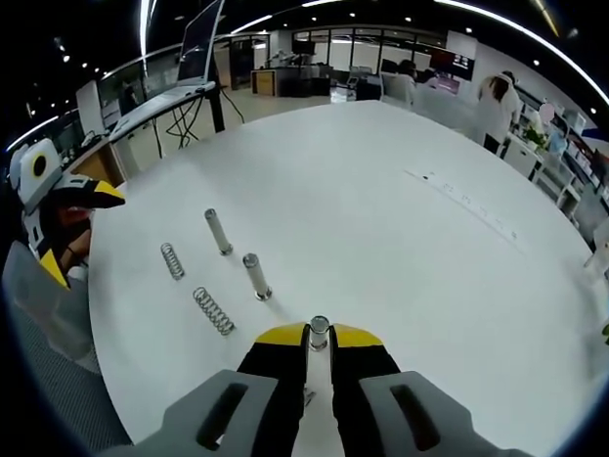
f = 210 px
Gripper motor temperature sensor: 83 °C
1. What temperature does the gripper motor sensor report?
83 °C
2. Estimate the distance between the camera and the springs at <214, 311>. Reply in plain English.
Looks like 0.173 meters.
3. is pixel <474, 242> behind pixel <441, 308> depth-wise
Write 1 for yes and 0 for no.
1
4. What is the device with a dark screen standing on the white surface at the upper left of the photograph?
It appears to be an open laptop computer.
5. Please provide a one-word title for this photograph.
Robotics
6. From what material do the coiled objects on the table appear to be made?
Shiny metal, possibly steel.
